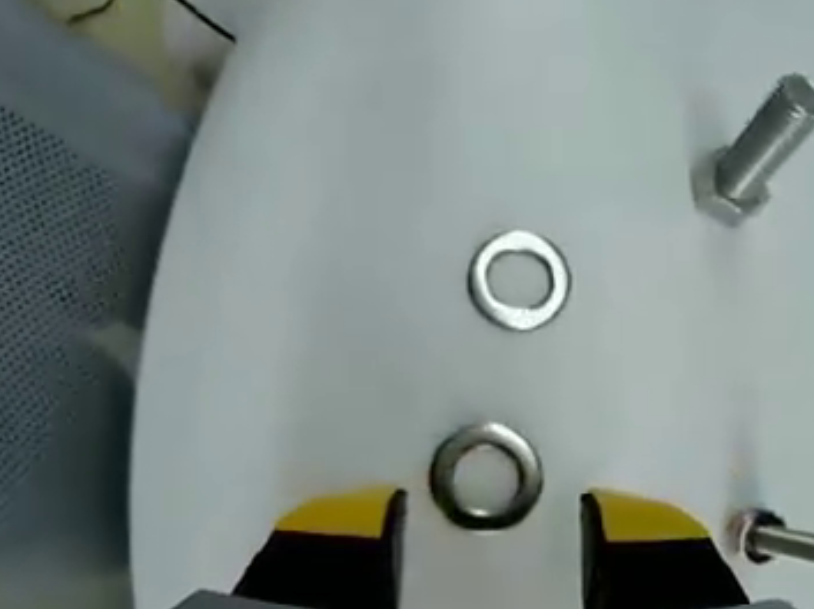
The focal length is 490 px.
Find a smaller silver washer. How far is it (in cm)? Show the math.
Pixel: (529, 243)
Opposite edges: (484, 246), (554, 316)
Size in pixels = sqrt((554 - 484)**2 + (316 - 246)**2) = 99 px
Physical size ~ 3.5 cm
Depth = focal length * physical size / size in pixels = 490 * 3.5 / 99 = 17.3 cm
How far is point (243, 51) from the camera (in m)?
0.214
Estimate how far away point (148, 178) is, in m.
0.188
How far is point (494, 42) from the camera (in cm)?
20.9
